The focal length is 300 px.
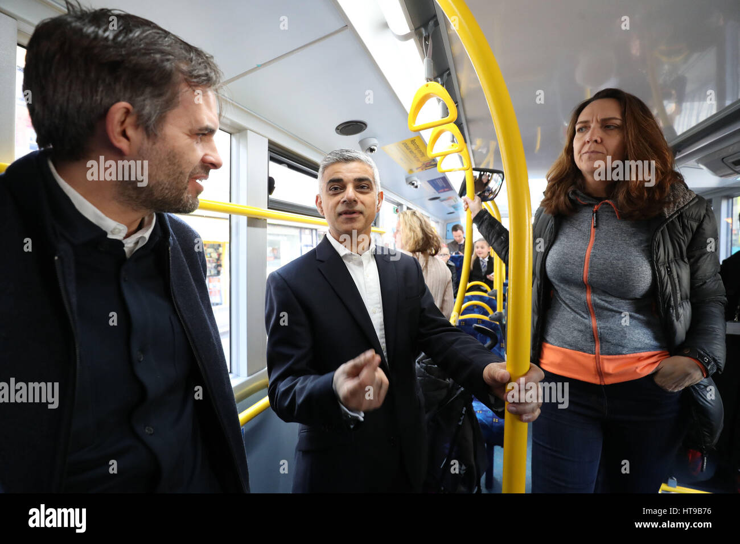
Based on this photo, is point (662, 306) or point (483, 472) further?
point (483, 472)

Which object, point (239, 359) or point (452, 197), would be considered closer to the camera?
point (239, 359)

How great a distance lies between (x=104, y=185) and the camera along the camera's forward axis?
0.69 meters

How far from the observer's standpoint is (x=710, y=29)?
1264mm

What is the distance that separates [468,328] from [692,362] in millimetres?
1839

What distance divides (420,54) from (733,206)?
6203 mm

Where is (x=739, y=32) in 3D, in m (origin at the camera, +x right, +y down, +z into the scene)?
(1.57, -1.02, 1.27)

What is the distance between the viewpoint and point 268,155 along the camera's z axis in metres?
2.07

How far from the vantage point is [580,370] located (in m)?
1.00

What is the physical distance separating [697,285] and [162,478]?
167 centimetres

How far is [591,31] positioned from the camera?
129 centimetres

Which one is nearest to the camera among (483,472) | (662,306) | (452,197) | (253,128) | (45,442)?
(45,442)

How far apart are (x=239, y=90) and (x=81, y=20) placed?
36.5 inches

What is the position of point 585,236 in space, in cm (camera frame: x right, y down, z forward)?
(76, -12, 105)

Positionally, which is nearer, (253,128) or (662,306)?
(662,306)

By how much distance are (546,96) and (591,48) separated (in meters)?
0.45

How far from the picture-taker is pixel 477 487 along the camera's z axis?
1.43 meters

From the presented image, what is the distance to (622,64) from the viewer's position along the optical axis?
1.53 m

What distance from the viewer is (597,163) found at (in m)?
1.03

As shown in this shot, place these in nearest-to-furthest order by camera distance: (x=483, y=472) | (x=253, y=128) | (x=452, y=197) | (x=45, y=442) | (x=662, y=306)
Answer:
(x=45, y=442) < (x=662, y=306) < (x=483, y=472) < (x=253, y=128) < (x=452, y=197)

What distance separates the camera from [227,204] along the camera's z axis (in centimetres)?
140

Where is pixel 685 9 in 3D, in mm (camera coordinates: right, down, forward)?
(1228, -1022, 1161)

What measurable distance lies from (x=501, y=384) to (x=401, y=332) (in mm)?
352
